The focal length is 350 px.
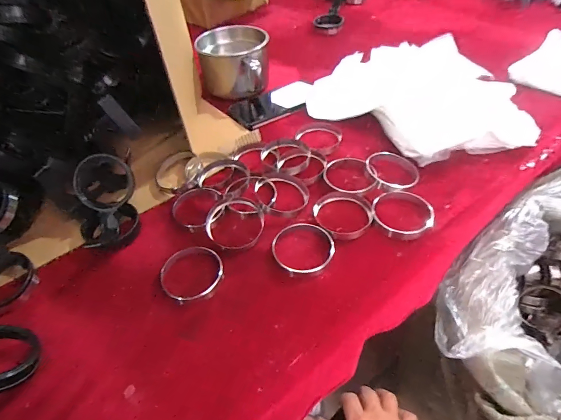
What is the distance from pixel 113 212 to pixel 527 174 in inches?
21.75

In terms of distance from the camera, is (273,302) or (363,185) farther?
(363,185)

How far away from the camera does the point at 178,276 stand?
388 millimetres

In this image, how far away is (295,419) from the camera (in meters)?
0.376

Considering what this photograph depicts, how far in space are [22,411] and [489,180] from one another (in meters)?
0.585

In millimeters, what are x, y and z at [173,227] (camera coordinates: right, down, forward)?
(-142, 24, 449)

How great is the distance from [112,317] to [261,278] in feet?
0.583

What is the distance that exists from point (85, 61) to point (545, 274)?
0.775m

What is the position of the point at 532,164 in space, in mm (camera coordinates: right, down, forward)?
(342, -61, 490)

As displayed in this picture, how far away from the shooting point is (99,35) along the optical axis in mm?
460

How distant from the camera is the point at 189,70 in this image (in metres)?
0.592

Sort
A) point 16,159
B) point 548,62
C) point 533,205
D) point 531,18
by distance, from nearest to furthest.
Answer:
1. point 16,159
2. point 533,205
3. point 548,62
4. point 531,18

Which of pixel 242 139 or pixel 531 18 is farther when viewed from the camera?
pixel 531 18

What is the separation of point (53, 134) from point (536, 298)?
31.80 inches

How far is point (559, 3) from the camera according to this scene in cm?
86.1

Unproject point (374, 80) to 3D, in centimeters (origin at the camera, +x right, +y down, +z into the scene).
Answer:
(16.2, -22.3, 62.2)

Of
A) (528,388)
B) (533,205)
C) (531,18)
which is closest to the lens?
(528,388)

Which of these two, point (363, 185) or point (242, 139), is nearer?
point (363, 185)

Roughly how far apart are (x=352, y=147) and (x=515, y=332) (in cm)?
32.8

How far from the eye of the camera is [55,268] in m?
0.409

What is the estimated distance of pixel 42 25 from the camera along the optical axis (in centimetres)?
40.2

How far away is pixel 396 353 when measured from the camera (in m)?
0.836

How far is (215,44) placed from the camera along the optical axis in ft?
2.206
